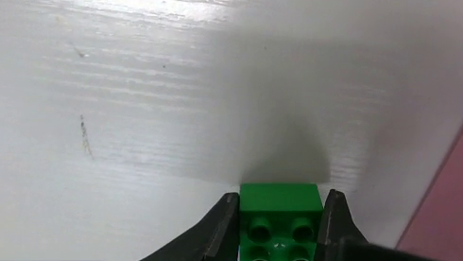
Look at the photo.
[request] tool tip to the dark green lego, distance please
(Unit: millimeters) A rough figure will do.
[reply] roughly 16 millimeters
